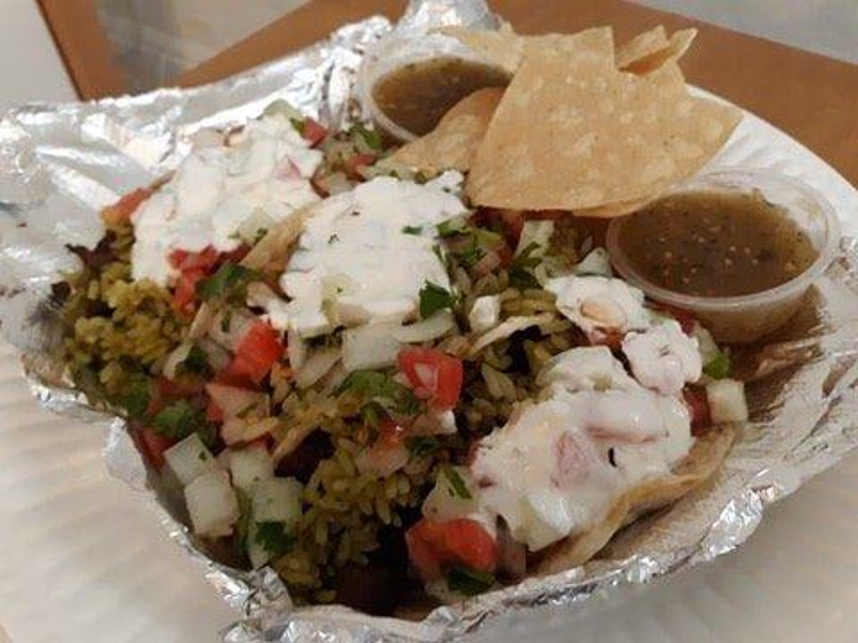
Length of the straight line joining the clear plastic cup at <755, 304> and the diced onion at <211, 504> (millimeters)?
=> 148 millimeters.
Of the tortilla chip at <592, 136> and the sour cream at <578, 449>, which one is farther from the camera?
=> The tortilla chip.
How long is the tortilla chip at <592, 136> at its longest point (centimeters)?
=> 7.1 centimeters.
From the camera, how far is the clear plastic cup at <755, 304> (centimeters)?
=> 42.9 centimeters.
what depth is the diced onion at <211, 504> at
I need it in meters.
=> 0.393 meters.
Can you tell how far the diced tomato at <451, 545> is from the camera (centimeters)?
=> 37.7 centimeters.
